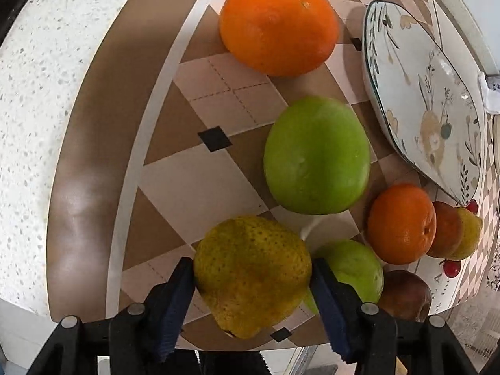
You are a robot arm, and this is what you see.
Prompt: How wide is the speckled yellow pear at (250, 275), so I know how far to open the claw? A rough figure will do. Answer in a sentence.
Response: My estimate is 51mm.

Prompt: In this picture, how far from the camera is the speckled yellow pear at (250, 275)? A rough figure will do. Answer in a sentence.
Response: It's roughly 89mm from the lens.

